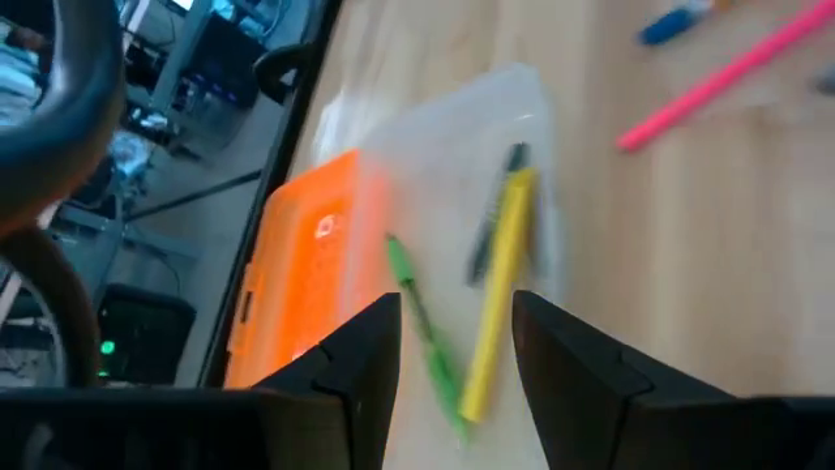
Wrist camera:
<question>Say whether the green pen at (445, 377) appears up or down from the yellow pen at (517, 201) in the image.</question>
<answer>Down</answer>
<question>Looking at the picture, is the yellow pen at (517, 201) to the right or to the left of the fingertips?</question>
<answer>Right</answer>
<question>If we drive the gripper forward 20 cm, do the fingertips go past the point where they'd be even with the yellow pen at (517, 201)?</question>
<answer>Yes</answer>
